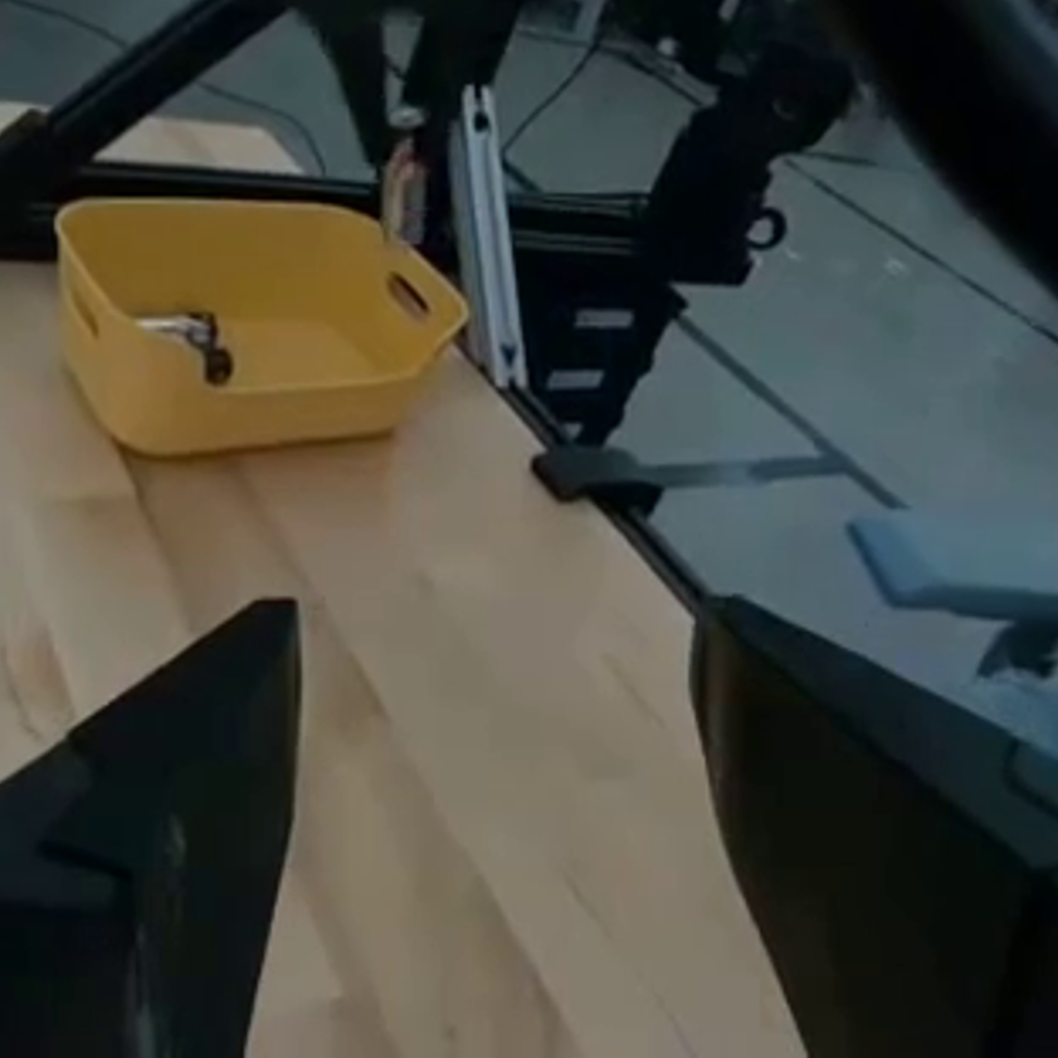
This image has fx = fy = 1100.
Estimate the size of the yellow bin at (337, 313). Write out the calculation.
Real size ≈ 16.0 cm
Edges: (62, 328), (459, 328)
Size in the image = 459 - 62 = 397 px
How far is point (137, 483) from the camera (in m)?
0.400
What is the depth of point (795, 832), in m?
0.083
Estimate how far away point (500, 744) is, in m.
0.349
